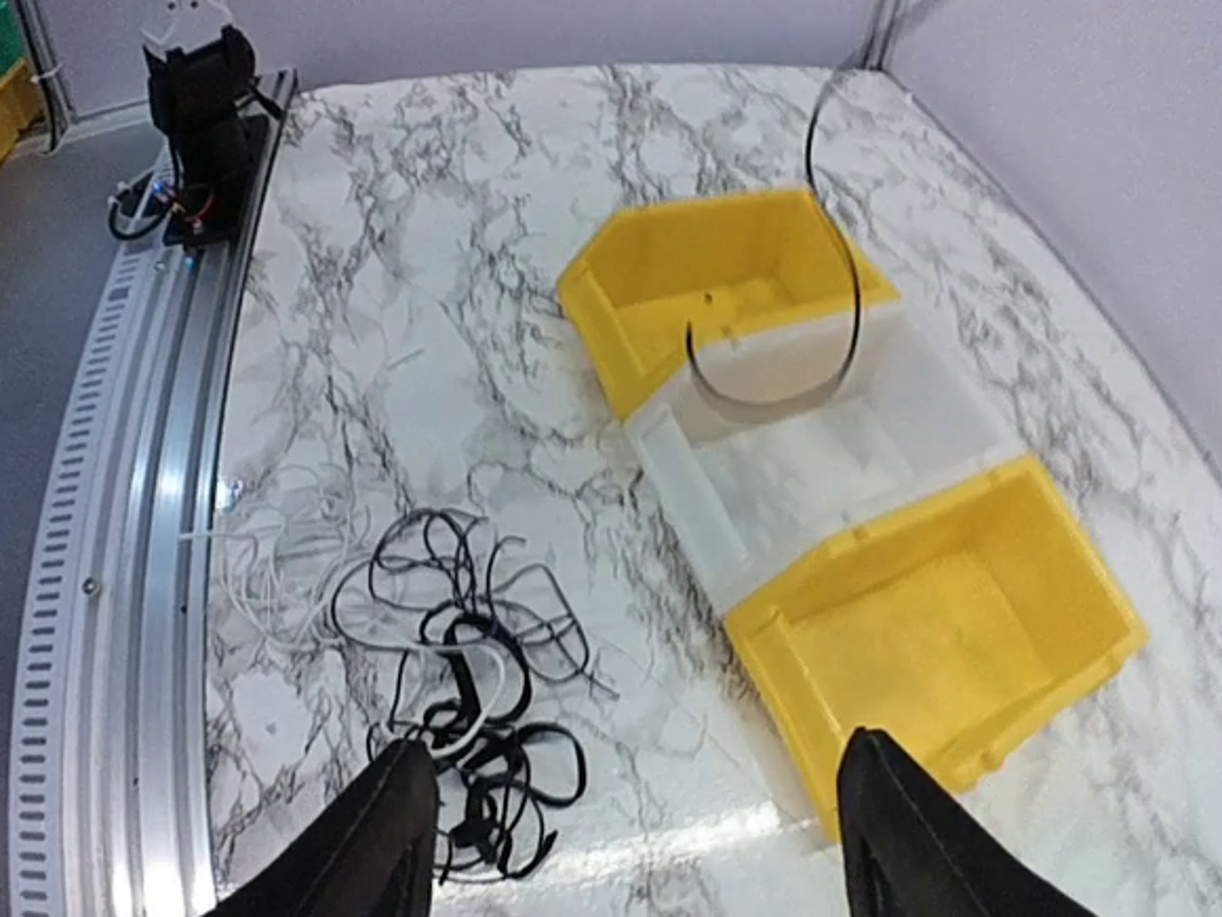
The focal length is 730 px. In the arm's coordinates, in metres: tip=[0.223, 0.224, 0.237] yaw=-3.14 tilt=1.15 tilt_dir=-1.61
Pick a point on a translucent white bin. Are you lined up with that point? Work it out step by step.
Translucent white bin: pixel (757, 494)
Where the gripper would land if lowered straight down: (586, 870)
Offset right in the image ≈ 0.091 m
Offset up in the image ≈ 0.202 m
Image right, in the arm's axes = (cos(yaw), sin(yaw)) = (cos(-3.14), sin(-3.14)) = (-1.000, -0.002)
Image up, in the arm's axes = (-sin(yaw), cos(yaw)) = (0.002, -1.000)
Move = offset right × image right + offset up × image up = 0.091 × (-1.000, -0.002) + 0.202 × (0.002, -1.000) = (-0.091, -0.202) m
Goal = tip + move = (0.223, 0.224) + (-0.091, -0.202) = (0.132, 0.022) m
Distance to move = √((-0.091)² + (-0.202)²) = 0.222 m
Lined up (within 0.02 m)? 0.222 ≥ 0.02, so no
